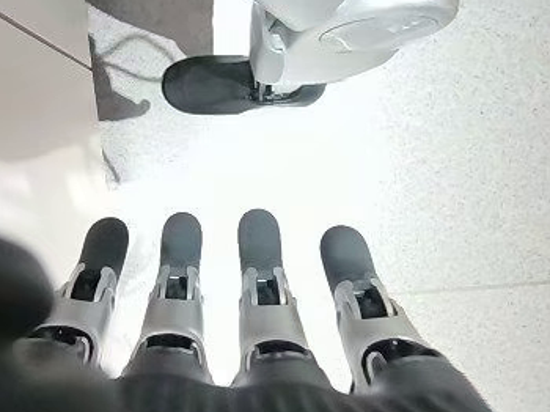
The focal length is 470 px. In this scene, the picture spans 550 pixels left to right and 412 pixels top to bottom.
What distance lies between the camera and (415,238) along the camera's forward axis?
604mm

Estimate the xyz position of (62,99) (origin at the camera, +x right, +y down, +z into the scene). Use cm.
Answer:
(-16.7, -8.5, 35.0)

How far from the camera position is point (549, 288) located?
0.635m

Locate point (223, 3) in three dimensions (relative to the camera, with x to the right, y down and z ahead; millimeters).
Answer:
(-58, -223, 533)

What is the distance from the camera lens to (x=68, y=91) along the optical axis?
36.7 cm

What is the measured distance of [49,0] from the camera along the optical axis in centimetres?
33.0

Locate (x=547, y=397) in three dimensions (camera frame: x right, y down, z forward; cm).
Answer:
(33.2, 24.0, 65.2)

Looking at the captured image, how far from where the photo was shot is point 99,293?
9.9cm

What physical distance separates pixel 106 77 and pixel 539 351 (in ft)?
2.025

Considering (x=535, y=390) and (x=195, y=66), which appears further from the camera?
(x=535, y=390)

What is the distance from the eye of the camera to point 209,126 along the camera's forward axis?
547mm

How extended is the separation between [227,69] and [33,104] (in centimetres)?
26.7

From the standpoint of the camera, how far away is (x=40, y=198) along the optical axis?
28.9 centimetres

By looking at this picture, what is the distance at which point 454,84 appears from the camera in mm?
589

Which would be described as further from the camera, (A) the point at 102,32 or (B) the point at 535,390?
(B) the point at 535,390

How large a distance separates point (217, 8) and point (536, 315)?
52.4 cm

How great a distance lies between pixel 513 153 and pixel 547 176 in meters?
0.050

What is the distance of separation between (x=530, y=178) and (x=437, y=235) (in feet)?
0.389

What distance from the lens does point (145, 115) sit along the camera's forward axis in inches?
20.87

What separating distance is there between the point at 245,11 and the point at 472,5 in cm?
24.6
